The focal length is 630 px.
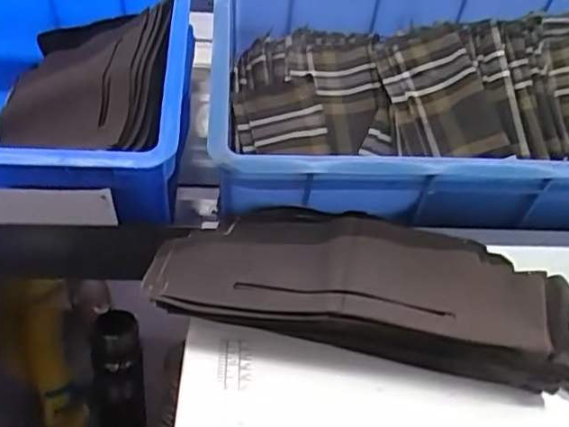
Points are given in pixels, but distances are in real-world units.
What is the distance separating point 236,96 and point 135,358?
0.411 m

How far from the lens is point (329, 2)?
820 millimetres

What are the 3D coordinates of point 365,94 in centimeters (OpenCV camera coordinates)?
(9.0, -13.1, 69.7)

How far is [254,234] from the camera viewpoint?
0.546 metres

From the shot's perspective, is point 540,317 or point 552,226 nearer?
point 540,317

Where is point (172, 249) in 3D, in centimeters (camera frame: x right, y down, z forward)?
(-9.4, 3.1, 53.1)

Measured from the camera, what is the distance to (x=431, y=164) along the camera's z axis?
22.49 inches

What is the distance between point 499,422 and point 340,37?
1.588ft

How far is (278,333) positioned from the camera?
1.516 ft

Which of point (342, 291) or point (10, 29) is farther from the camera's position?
point (10, 29)

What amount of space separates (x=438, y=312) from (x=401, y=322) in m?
0.038

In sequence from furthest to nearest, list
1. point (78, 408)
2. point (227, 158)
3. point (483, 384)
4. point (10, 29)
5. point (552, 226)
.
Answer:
point (78, 408) > point (10, 29) > point (552, 226) > point (227, 158) > point (483, 384)

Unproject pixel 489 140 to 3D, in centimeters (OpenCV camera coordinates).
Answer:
(19.9, -7.1, 61.6)

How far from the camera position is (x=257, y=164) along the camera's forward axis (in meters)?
0.552

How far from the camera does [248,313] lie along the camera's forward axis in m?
0.437

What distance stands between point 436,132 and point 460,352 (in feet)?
1.055

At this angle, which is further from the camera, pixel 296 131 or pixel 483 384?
pixel 296 131

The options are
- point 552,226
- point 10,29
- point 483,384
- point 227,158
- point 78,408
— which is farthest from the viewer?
point 78,408

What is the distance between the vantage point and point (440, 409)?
0.435m

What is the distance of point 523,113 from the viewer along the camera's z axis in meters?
0.650

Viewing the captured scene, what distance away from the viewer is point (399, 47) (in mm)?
708

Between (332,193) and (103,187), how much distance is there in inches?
8.23

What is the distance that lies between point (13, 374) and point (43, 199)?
0.485m
